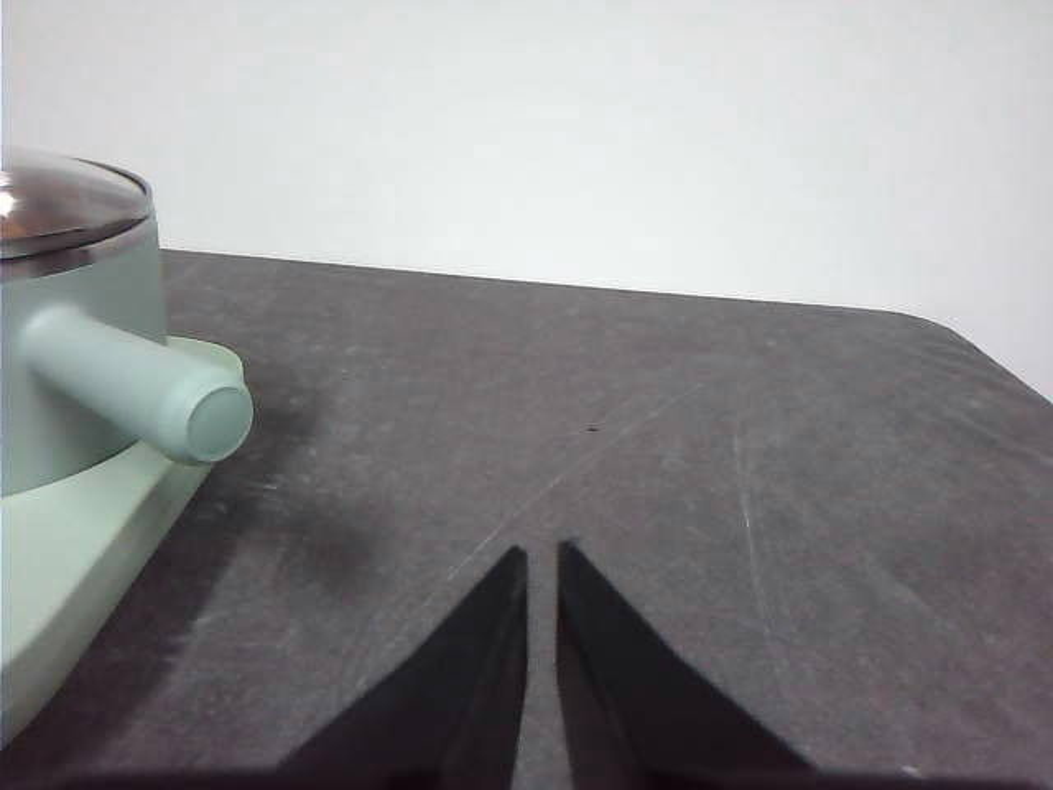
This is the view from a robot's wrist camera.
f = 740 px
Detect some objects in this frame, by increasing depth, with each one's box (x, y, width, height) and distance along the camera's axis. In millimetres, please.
- light green cooking pot: [0, 148, 253, 598]; 238 mm
- light green tray: [0, 337, 242, 409]; 251 mm

